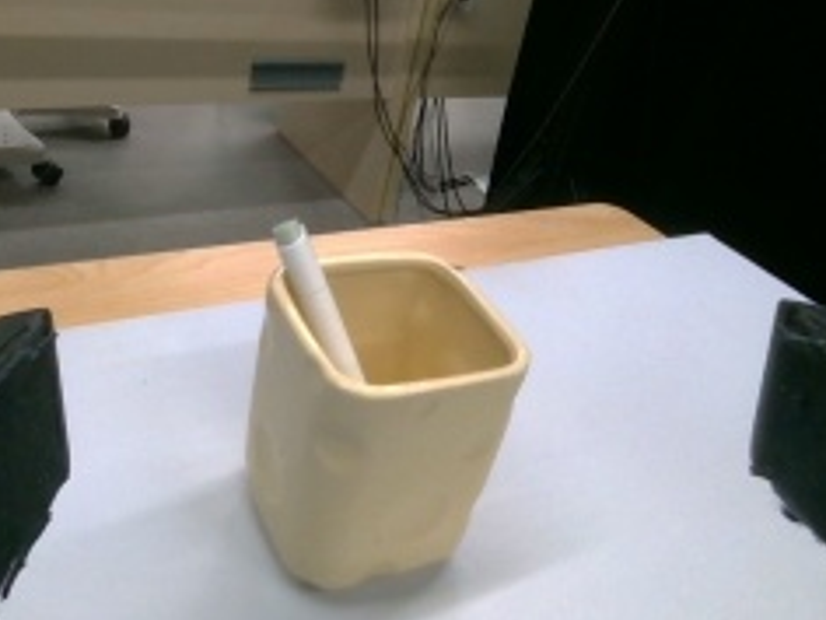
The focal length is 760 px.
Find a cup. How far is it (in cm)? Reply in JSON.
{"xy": [376, 450], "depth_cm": 25.2}
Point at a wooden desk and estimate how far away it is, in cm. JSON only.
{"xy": [113, 12], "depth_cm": 136.3}
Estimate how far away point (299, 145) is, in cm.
219.3
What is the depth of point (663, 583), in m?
0.333
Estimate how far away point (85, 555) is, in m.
0.301
